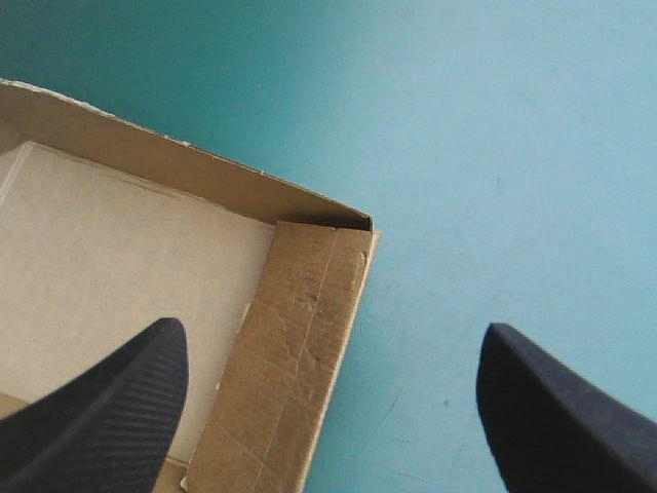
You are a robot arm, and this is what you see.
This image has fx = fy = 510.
If I'm looking through this camera, how far away is the spot at pixel x=525, y=450? (in m) Number only.

0.097

How far away from the viewer does the spot at pixel x=63, y=420 sit? (in m) Number only.

0.076

Estimate how far the spot at pixel x=378, y=467 lies from the spot at pixel x=63, y=420 in the physical scene. (in m) Number only.

0.316

Let me check the distance from the spot at pixel x=392, y=34 to the spot at pixel x=572, y=345. (in m) Number only.

0.279

Quick one: depth of the spot at pixel x=378, y=467? (in m) Number only.

0.350

I want to know how far the spot at pixel x=572, y=345 is from the camera. (in m) Number only.

0.371

Between the spot at pixel x=392, y=34 and the spot at pixel x=268, y=243, what's closest to the camera?

spot at pixel x=268, y=243

What distance separates the spot at pixel x=512, y=90 from the camera? (in m) Number only.

0.413

